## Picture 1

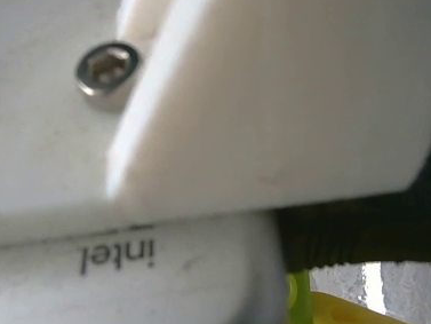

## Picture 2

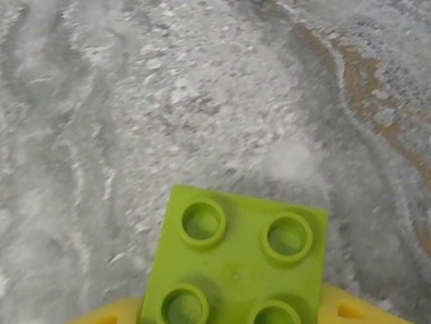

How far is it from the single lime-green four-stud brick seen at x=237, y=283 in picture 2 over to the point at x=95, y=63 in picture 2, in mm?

78

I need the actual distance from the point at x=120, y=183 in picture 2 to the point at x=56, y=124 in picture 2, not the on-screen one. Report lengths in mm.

26

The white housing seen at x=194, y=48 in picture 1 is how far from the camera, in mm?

26

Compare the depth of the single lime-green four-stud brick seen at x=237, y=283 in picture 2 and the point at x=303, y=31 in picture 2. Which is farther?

point at x=303, y=31 in picture 2

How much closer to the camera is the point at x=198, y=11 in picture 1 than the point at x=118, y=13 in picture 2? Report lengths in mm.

110

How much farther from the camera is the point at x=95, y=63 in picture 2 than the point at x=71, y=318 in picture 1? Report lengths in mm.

98

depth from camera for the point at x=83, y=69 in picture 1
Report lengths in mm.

34

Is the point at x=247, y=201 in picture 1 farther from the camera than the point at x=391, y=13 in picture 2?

no

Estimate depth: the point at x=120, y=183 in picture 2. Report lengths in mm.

112

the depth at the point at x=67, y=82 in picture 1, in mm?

35

